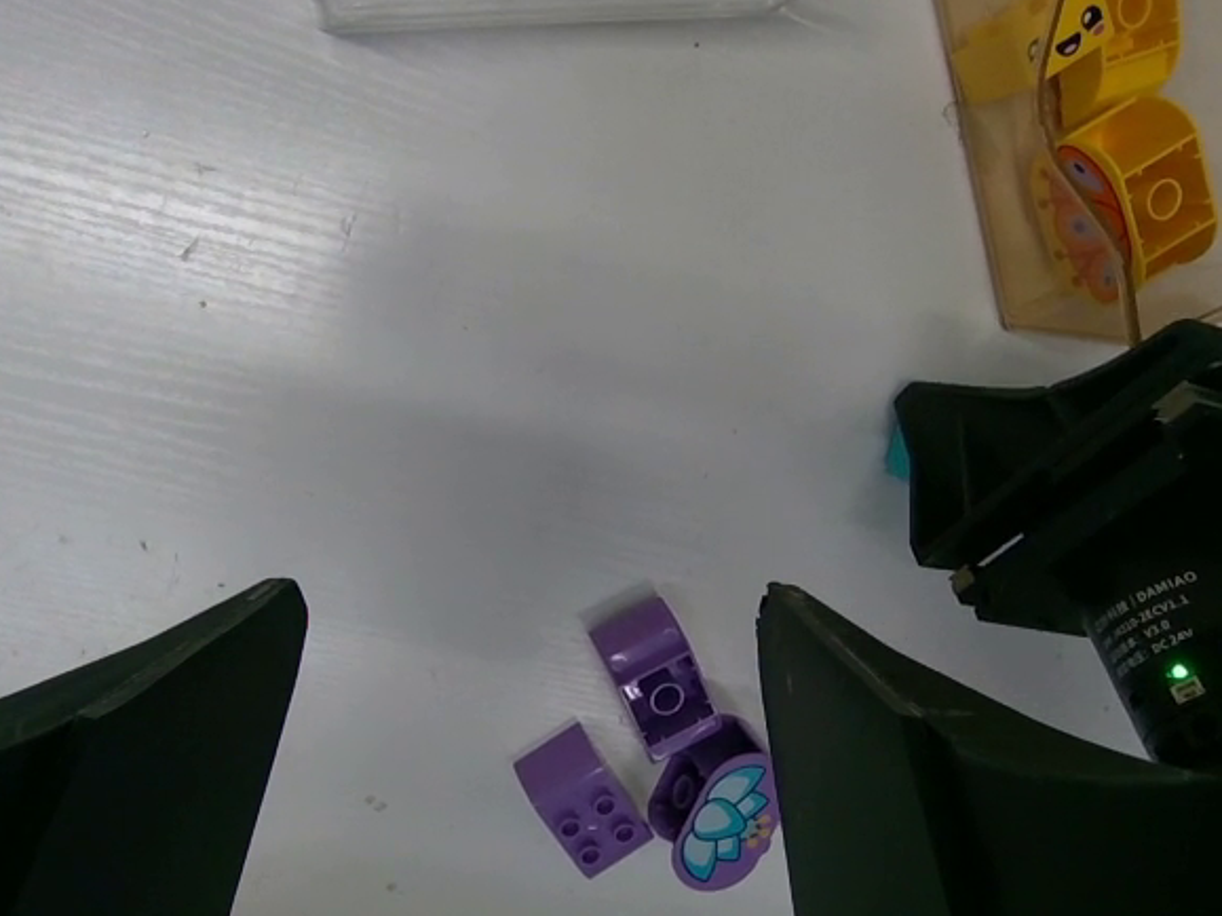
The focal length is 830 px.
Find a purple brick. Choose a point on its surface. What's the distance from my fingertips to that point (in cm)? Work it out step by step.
Where the fingertips would meet: pixel (512, 603), depth ≈ 14.9 cm
Purple brick: pixel (577, 796), depth ≈ 31.7 cm
Ahead = object depth − fingertip depth = 31.7 − 14.9 = 16.8 cm
Right of the fingertips ≈ 1.8 cm
Down from the fingertips ≈ 9.3 cm
Distance = √(ahead² + right² + down²) = √(16.8² + 1.8² + 9.3²) = 19.3 cm
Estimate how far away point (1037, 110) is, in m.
0.263
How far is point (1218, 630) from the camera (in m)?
0.189
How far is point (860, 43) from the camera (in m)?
0.283
